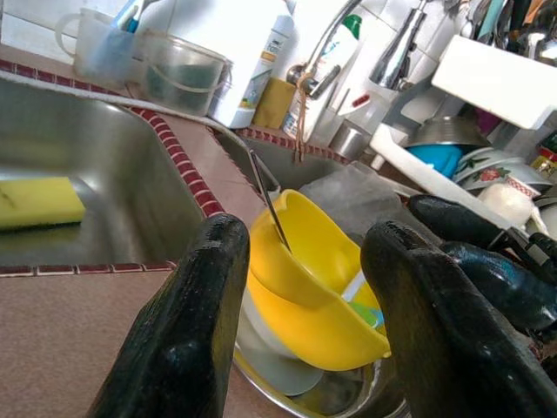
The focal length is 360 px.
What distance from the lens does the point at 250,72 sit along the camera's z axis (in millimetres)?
534

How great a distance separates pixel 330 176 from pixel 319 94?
0.170 metres

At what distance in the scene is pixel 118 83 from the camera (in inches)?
18.81

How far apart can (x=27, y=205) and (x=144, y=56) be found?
9.40 inches

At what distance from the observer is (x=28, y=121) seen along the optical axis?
425mm

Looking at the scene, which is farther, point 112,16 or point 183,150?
point 112,16

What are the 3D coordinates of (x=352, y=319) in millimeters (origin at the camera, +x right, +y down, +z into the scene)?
(33, 52, 163)

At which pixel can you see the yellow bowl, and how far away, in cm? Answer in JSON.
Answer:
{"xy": [318, 288], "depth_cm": 15.4}

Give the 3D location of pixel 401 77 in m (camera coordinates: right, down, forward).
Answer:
(0.191, -0.209, 0.555)

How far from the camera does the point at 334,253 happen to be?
0.261 m

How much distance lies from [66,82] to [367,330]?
46.3cm

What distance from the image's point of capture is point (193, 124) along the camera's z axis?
51.3 centimetres

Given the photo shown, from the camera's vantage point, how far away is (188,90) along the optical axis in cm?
47.1

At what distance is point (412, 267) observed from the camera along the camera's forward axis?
7.6 cm

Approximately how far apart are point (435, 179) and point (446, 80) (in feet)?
0.658

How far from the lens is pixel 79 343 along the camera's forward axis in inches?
6.68

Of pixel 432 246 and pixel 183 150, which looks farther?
pixel 183 150

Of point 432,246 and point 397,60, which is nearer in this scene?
point 432,246
